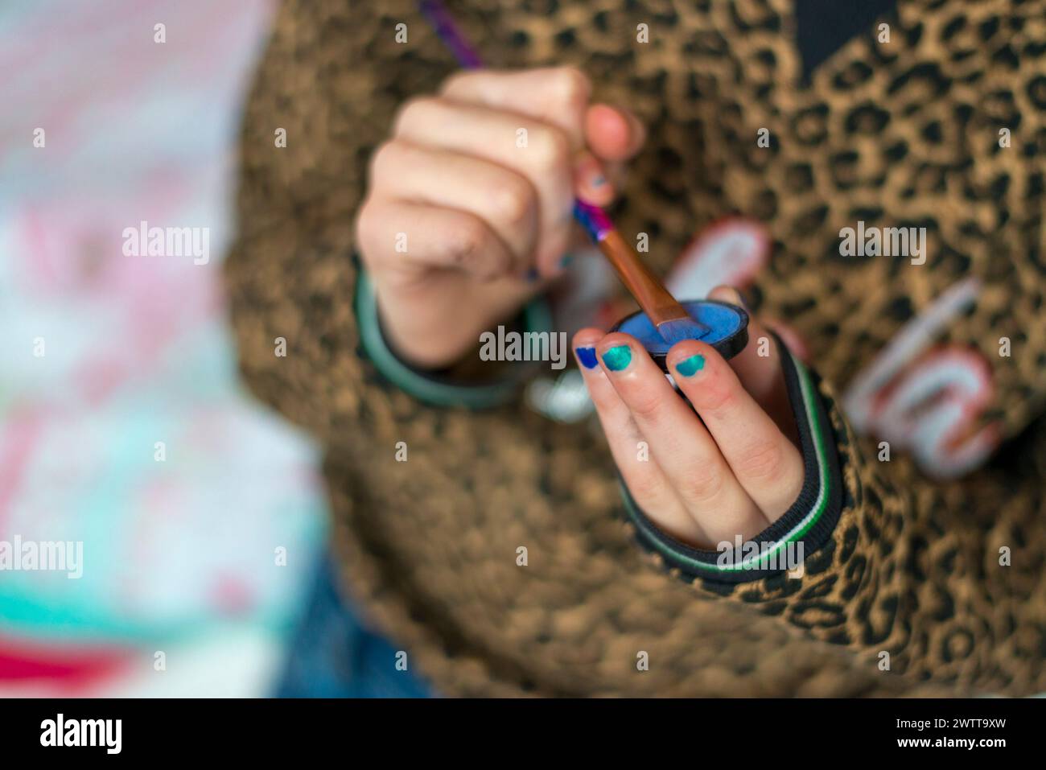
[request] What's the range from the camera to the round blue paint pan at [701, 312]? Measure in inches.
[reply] Roughly 18.1 in from the viewpoint.
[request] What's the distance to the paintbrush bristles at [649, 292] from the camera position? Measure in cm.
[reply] Looks like 46.8 cm.
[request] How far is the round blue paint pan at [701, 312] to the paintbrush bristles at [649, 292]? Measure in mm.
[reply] About 18 mm apart.
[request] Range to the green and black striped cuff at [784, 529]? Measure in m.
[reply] Maybe 0.447 m.
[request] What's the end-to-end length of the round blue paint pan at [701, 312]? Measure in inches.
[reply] About 1.6 in, I think.
